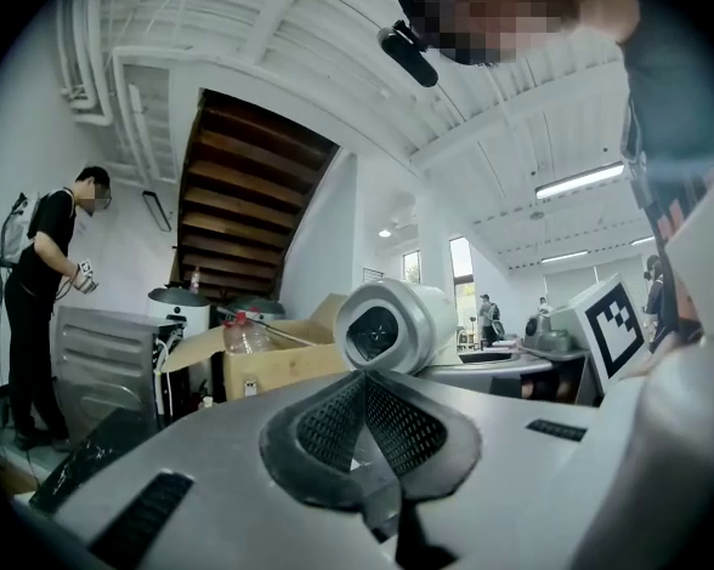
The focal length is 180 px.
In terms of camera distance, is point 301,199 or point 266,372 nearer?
point 266,372

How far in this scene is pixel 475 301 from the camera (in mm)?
5196

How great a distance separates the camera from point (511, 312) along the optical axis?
468.5cm

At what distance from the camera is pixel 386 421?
82 millimetres

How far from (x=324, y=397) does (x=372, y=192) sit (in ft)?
8.826

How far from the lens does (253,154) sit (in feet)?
4.416

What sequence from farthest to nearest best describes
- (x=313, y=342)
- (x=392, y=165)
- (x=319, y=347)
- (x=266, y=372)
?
(x=392, y=165) → (x=313, y=342) → (x=319, y=347) → (x=266, y=372)

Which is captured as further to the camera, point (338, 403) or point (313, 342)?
point (313, 342)

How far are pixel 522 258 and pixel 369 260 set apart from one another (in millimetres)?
4445

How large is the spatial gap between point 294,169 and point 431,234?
1559 millimetres

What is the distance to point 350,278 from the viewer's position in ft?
4.099

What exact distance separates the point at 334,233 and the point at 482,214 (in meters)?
2.702

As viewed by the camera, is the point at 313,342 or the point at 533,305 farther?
the point at 533,305

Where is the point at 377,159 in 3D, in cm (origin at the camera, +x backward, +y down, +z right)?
(-153.1, -120.4, 18.5)

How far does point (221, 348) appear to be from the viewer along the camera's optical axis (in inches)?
27.66

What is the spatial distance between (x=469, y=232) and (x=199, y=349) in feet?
11.761

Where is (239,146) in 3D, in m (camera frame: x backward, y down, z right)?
(-1.260, -1.258, -1.081)

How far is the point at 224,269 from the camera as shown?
2130 millimetres

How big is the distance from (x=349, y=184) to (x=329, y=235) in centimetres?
49.9

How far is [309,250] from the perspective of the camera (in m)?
2.026

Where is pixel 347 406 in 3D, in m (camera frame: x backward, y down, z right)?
(-0.089, 0.066, -0.005)

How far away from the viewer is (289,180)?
168.2 centimetres

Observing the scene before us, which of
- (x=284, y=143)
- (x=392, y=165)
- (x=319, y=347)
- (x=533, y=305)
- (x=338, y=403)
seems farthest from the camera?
(x=533, y=305)
